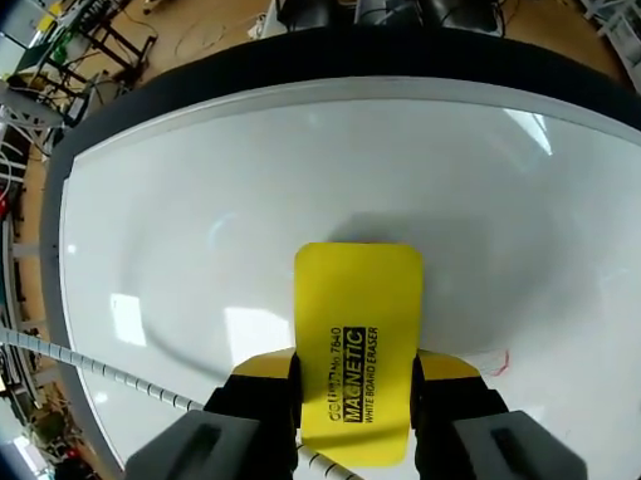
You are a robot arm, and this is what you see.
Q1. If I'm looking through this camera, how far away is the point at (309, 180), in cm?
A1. Around 13.2 cm.

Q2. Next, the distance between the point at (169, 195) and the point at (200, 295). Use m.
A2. Around 0.067 m.

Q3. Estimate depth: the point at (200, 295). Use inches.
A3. Around 5.6 in.

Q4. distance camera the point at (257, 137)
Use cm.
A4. Around 13.9 cm.

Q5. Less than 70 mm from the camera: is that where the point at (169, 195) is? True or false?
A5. False.

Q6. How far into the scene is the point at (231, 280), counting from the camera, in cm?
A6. Around 13.8 cm.

